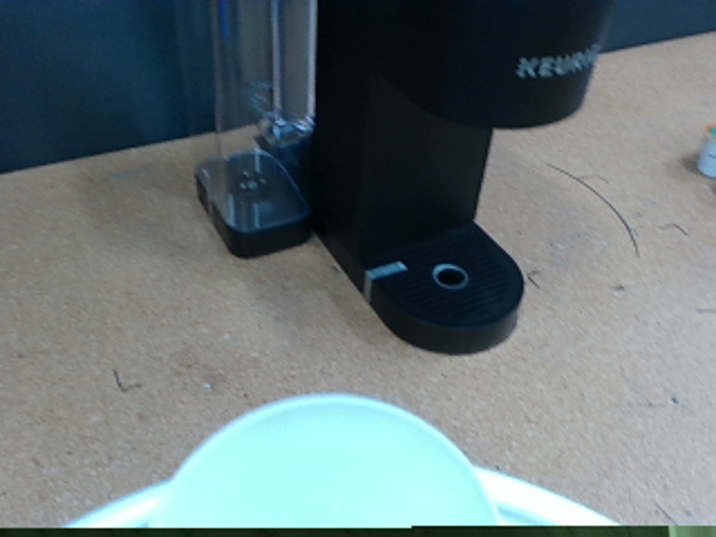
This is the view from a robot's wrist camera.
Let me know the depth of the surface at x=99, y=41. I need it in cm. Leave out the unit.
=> 63.1
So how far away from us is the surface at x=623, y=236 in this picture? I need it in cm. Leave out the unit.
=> 64.5
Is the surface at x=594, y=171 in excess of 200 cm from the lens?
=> no
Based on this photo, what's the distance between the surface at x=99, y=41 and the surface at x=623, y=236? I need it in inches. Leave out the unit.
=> 20.3
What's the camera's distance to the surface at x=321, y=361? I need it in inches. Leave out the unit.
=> 19.9
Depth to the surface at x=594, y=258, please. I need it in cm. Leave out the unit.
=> 61.8
